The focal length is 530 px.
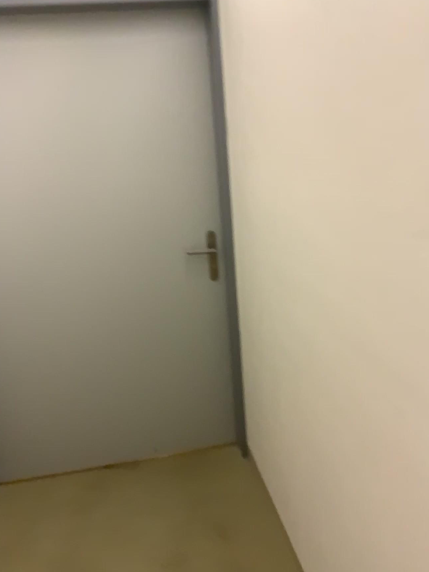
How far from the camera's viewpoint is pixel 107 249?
2.32 m

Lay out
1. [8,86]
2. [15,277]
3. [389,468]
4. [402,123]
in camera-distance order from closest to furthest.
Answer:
[402,123]
[389,468]
[8,86]
[15,277]

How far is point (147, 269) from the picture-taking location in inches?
93.4

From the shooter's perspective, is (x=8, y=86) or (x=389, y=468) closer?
(x=389, y=468)

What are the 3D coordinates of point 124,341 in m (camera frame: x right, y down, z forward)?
(-0.41, 0.25, 2.44)

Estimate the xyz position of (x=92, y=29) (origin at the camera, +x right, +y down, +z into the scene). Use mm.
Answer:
(-475, -997, 2076)

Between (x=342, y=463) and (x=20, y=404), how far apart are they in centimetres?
163

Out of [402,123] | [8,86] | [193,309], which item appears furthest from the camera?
[193,309]

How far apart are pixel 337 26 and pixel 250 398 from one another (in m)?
1.64

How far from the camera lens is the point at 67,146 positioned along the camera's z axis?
218 centimetres

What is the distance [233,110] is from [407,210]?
127 cm

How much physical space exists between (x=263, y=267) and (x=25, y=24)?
129cm

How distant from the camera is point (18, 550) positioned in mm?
2085

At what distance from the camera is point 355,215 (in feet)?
3.54

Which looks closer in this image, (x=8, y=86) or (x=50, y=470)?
(x=8, y=86)

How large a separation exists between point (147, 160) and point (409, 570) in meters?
1.76

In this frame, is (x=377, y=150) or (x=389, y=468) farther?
(x=389, y=468)

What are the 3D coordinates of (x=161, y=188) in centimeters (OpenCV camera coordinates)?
(-23, -42, 229)

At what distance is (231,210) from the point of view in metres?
2.20

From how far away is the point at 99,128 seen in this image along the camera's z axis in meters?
2.18

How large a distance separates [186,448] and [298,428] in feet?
3.58

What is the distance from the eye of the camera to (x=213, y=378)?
257 centimetres

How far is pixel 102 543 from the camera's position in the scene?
2.09 metres
